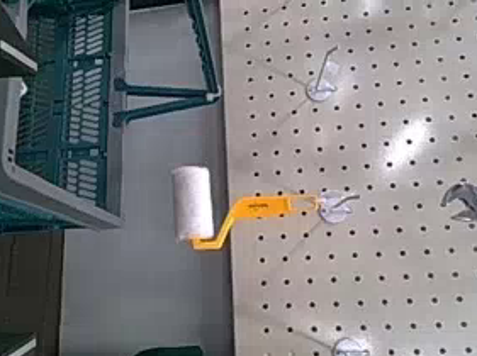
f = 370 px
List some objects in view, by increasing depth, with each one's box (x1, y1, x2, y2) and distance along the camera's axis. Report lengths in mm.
1. yellow paint roller: [173, 166, 323, 251]; 395 mm
2. metal pegboard hook: [319, 190, 360, 224]; 460 mm
3. metal pegboard hook: [306, 46, 340, 102]; 509 mm

